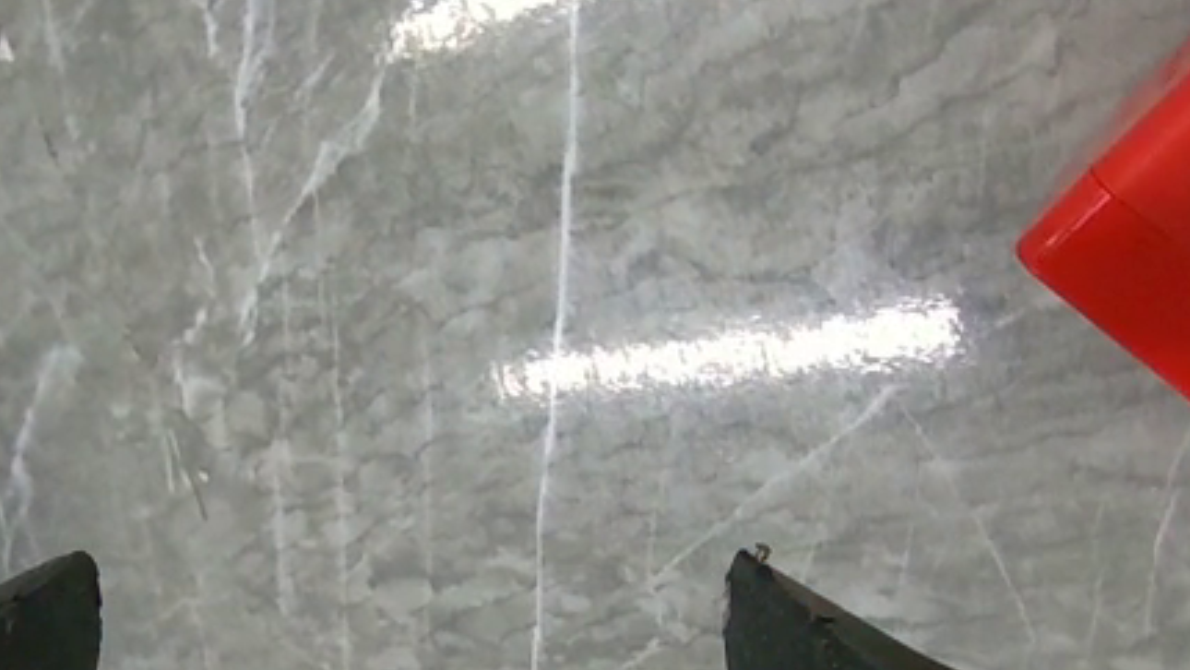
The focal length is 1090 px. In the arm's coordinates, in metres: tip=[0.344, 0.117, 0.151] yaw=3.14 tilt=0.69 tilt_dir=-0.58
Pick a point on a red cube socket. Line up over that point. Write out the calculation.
Red cube socket: at (1177, 242)
Going straight down, the gripper lands at: (770, 276)
Offset right in the picture ≈ 0.075 m
Offset up in the picture ≈ 0.040 m
Picture right, in the arm's axes = (cos(yaw), sin(yaw)) = (cos(3.14), sin(3.14)) = (-1.000, 0.002)
Picture up, in the arm's axes = (-sin(yaw), cos(yaw)) = (-0.002, -1.000)
Move = offset right · picture right + offset up · picture up = 0.075 · (-1.000, 0.002) + 0.040 · (-0.002, -1.000) = (-0.075, -0.040) m
Goal = tip + move = (0.344, 0.117) + (-0.075, -0.040) = (0.269, 0.077) m
Length of the move = √((-0.075)² + (-0.040)²) = 0.085 m
Lined up already (within 0.02 m)? 0.085 ≥ 0.02, so no
